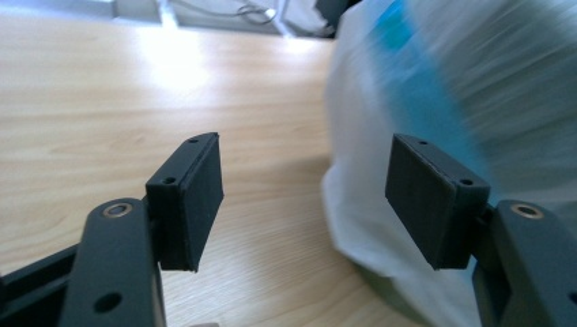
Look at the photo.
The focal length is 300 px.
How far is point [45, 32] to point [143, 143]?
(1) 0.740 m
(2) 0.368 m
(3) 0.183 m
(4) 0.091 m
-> 3
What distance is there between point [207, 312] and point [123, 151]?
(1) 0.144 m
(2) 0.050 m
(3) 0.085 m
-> 1
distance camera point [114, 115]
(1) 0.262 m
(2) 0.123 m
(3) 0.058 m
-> 1
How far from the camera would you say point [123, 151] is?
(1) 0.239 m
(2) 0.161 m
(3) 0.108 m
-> 1
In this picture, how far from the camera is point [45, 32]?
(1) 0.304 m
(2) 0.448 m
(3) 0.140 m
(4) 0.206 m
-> 1
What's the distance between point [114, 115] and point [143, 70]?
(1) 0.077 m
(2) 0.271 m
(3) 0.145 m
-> 1
